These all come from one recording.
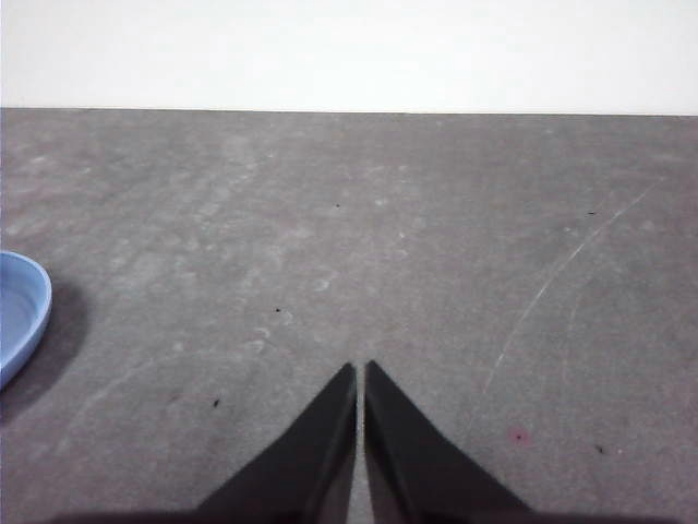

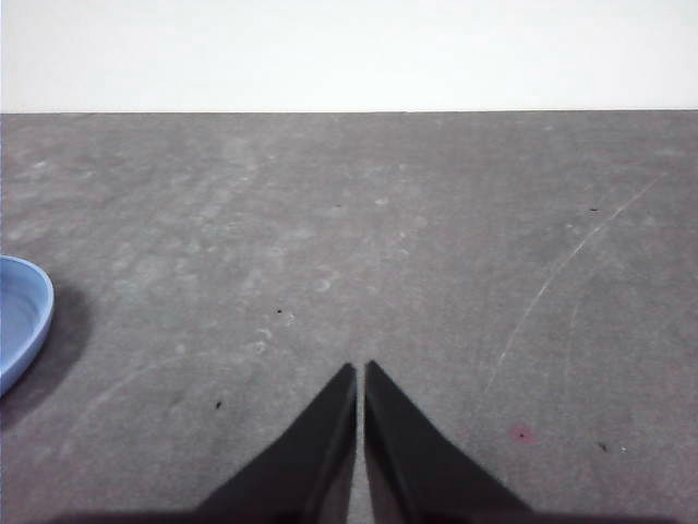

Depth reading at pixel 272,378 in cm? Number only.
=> 28
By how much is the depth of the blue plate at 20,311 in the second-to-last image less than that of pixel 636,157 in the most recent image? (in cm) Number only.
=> 20
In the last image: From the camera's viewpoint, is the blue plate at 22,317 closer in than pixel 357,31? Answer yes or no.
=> yes
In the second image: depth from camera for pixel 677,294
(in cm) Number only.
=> 33
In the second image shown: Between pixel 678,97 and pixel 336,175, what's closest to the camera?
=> pixel 336,175
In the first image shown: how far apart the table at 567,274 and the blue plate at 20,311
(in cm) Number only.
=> 38
